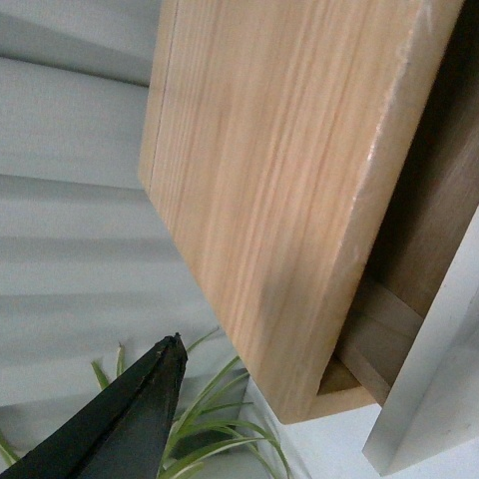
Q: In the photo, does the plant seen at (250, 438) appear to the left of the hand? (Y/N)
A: Y
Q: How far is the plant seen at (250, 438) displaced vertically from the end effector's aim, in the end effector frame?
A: Offset is 37.8 cm down.
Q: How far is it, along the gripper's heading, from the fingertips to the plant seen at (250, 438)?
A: Around 22.4 cm forward.
